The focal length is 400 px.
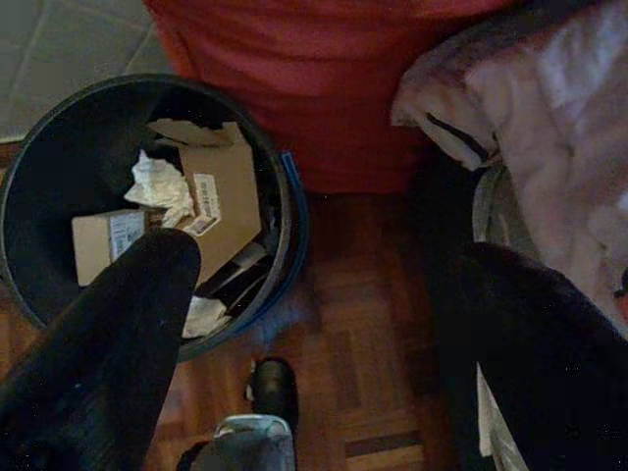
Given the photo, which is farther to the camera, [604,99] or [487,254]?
[604,99]

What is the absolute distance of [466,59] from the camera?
34.8 cm

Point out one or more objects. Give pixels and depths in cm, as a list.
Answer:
- bin (290, 210): 38.3 cm

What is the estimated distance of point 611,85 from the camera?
24.6 centimetres

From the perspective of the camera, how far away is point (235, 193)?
19.20 inches

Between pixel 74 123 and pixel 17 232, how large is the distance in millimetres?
125

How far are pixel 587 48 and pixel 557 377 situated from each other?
0.893ft

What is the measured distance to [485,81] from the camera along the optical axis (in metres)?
0.300

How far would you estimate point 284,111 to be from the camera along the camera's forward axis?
421mm

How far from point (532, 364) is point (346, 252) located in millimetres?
599

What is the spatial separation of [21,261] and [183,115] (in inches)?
8.86

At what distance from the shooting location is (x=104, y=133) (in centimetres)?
45.9

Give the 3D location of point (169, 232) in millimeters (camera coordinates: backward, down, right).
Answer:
(-97, 0, -35)

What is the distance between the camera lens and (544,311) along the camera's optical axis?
69 mm

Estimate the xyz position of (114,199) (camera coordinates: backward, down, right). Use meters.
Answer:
(-0.537, -0.047, -0.271)

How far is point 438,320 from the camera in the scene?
606 mm

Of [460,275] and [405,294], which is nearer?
[460,275]

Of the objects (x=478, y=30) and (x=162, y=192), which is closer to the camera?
(x=478, y=30)
